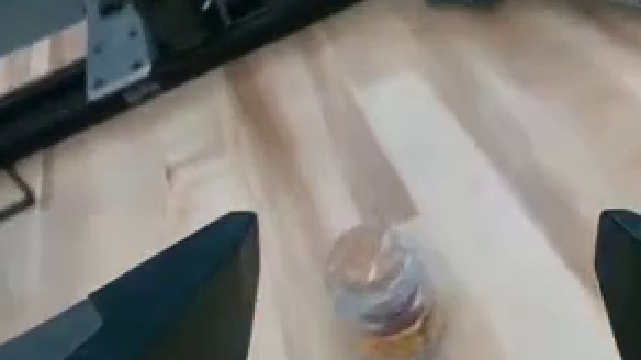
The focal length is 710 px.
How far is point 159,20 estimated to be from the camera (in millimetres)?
519

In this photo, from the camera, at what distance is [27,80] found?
631mm

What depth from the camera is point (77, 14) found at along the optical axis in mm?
2744

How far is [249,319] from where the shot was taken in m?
0.10

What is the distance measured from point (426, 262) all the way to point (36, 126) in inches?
13.07

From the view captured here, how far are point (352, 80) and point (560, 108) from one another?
5.69 inches

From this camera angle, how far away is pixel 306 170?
0.43 m

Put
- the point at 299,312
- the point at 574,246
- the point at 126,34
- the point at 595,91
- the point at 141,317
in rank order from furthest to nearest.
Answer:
the point at 126,34 > the point at 595,91 > the point at 299,312 > the point at 574,246 > the point at 141,317

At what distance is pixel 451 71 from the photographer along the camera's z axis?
17.45 inches

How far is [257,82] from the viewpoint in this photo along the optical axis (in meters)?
0.51

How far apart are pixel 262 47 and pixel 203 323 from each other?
0.47 meters

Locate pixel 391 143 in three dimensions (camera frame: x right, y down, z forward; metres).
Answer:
(0.043, -0.022, 0.418)

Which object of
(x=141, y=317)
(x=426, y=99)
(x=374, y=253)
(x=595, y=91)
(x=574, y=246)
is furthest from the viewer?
(x=426, y=99)

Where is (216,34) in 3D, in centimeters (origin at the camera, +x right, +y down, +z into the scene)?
(-7.8, -11.0, 53.6)

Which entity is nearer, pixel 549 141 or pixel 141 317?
pixel 141 317

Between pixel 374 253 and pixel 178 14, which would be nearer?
pixel 374 253

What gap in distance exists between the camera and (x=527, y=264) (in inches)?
12.96

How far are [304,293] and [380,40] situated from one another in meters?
0.21

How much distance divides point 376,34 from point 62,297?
265 millimetres

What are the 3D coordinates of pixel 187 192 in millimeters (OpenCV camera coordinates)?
(-82, 7, 453)

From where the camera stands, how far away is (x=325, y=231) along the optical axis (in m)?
0.39

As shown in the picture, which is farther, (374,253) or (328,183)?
(328,183)

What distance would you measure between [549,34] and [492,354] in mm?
222
